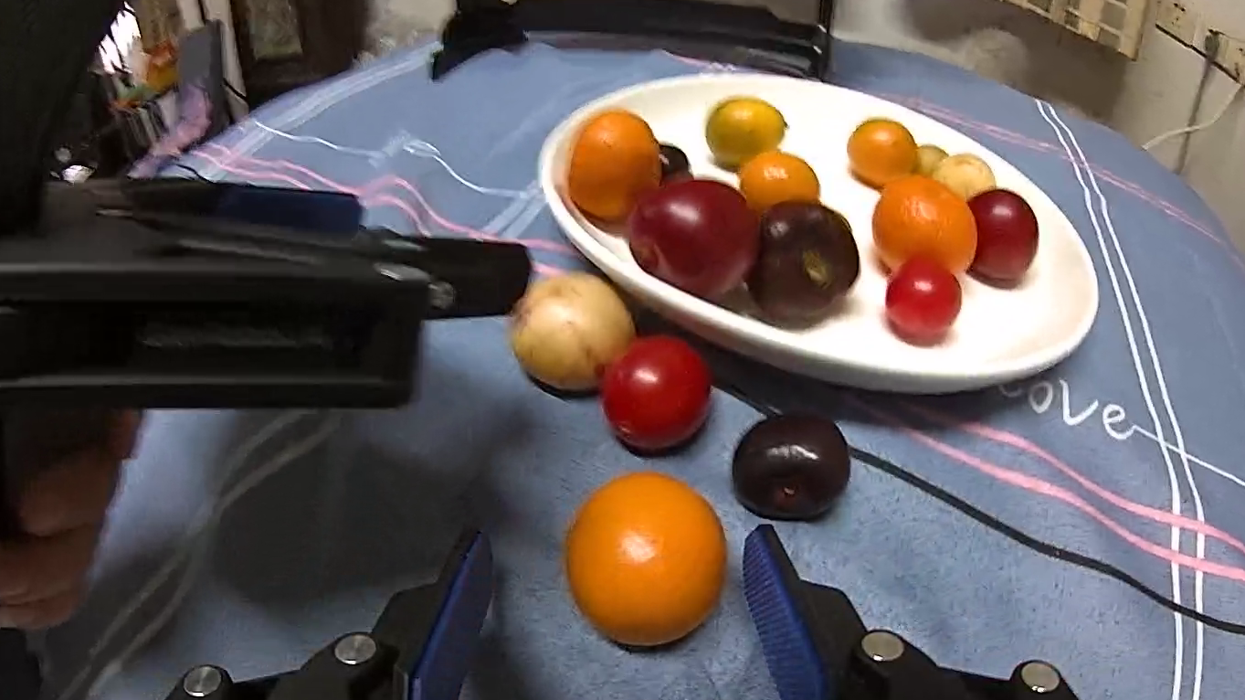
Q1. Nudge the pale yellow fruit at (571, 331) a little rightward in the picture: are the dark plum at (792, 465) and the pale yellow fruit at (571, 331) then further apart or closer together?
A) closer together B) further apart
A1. A)

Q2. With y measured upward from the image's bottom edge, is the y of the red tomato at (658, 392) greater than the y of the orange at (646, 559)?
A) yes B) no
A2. A)

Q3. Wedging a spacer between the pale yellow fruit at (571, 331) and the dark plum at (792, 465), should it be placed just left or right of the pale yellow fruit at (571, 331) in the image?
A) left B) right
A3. B)

